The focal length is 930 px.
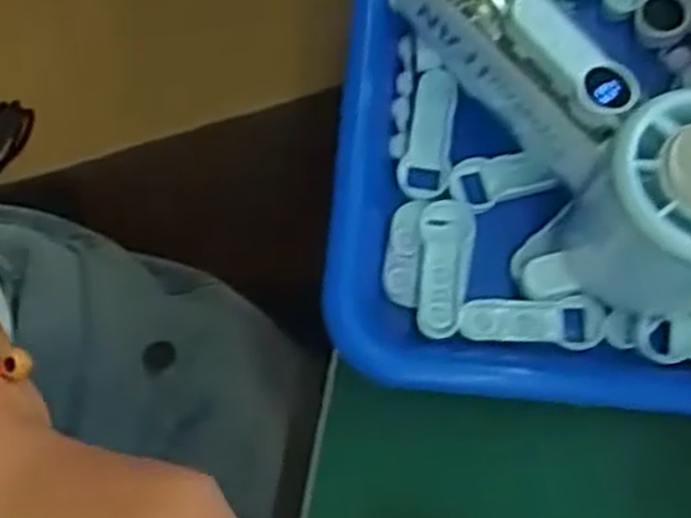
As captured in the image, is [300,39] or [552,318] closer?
[552,318]

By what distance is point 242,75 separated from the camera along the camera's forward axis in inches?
21.48

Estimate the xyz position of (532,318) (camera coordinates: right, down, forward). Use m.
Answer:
(0.067, 0.021, 0.337)

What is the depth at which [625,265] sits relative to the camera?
1.008 feet

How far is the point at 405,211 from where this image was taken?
0.343 metres

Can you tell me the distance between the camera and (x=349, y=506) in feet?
1.152

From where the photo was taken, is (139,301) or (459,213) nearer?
(459,213)

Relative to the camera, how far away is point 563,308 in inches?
13.28

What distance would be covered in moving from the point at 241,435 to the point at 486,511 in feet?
0.413

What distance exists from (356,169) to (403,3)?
0.061 m

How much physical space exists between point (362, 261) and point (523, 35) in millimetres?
92

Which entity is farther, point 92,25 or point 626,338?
point 92,25

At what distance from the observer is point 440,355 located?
31.8 centimetres

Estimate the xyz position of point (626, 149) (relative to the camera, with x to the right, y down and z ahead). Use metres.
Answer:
(0.082, -0.032, 0.278)

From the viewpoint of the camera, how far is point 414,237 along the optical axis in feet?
1.117

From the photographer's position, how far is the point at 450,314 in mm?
329

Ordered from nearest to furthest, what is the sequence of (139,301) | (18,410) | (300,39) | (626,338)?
(18,410) < (626,338) < (139,301) < (300,39)

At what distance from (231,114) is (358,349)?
267 mm

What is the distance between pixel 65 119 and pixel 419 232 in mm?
280

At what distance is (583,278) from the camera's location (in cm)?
31.9

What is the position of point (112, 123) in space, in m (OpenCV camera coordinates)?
(-0.136, -0.079, 0.538)

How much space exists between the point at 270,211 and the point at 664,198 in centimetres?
39.1

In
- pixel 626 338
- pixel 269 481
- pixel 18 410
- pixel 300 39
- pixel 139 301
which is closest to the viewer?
pixel 18 410
